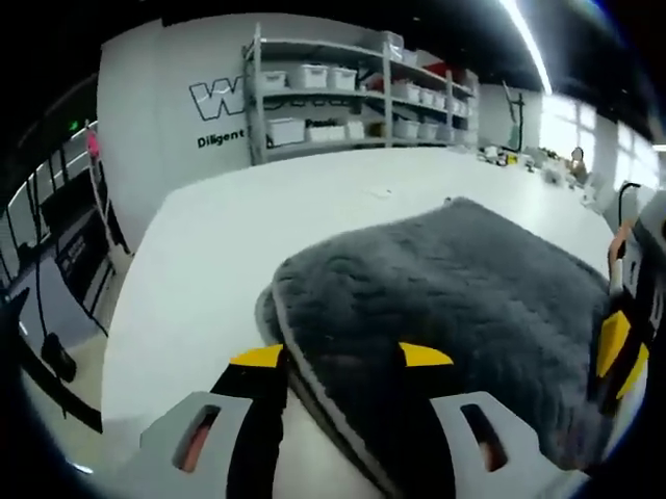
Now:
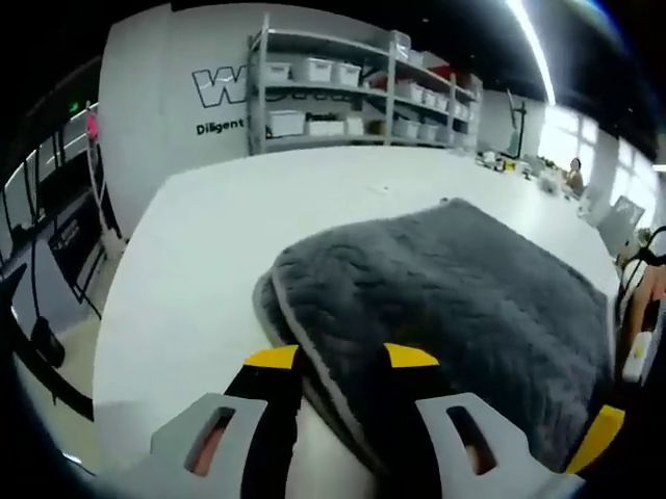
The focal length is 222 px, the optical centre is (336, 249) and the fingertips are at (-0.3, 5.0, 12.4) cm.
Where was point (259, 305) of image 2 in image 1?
[261, 319]
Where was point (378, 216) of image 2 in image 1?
[379, 221]
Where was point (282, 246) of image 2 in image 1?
[282, 259]
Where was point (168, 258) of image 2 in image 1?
[168, 270]
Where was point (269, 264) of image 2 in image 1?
[269, 279]
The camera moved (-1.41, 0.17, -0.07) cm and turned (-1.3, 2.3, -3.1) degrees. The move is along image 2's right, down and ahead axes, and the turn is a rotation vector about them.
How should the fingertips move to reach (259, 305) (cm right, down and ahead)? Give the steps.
Same point in image 1: (261, 319)
Lens distortion: too large to triangulate
Estimated depth ≈ 17.0 cm
Right of the camera ≈ -6.3 cm
Down from the camera ≈ 4.6 cm
From the fingertips = (right, down, depth) - fingertips = (-6.3, 4.6, 17.0) - (-0.3, 5.0, 12.4) = (-6.0, -0.4, 4.6) cm
Between the fingers? no
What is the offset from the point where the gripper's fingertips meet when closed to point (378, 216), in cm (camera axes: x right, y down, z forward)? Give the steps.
Same point in image 1: (379, 221)
Lens distortion: small
With the camera's turn undone = (379, 221) rotated by (1.3, -2.3, 3.1) degrees = (372, 218)
Parallax in x = 372 - 378 = -6 px, too small to triangulate
Estimated depth ≈ 31.8 cm
Right of the camera = (x - centre x) * depth / focal length = (378 - 336) * 31.8 / 222 = 6.0 cm
Down from the camera = (y - centre y) * depth / focal length = (216 - 249) * 31.8 / 222 = -4.7 cm
From the fingertips = (right, down, depth) - fingertips = (6.0, -4.7, 31.8) - (-0.3, 5.0, 12.4) = (6.3, -9.7, 19.4) cm
Between the fingers? no
